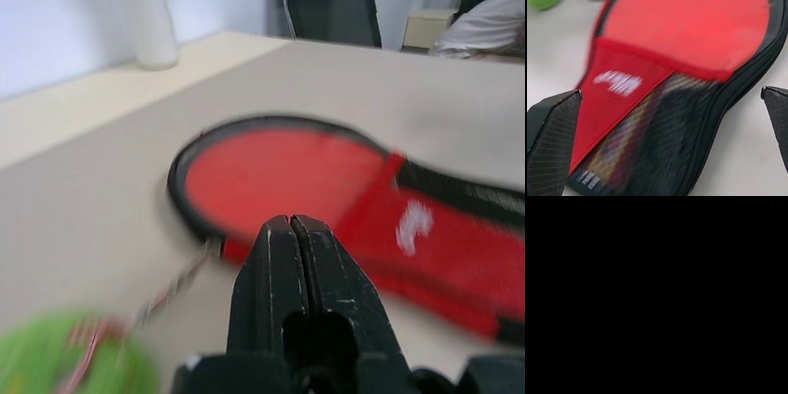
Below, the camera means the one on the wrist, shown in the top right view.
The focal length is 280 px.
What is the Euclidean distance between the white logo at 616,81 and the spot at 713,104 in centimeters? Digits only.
7.8
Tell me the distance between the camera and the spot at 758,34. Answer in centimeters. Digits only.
22.4
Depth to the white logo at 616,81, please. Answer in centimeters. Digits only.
22.2
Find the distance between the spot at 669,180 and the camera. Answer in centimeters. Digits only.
19.0
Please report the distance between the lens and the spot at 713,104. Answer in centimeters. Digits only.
20.1
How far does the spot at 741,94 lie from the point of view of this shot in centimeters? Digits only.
20.8
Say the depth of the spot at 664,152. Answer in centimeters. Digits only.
19.5
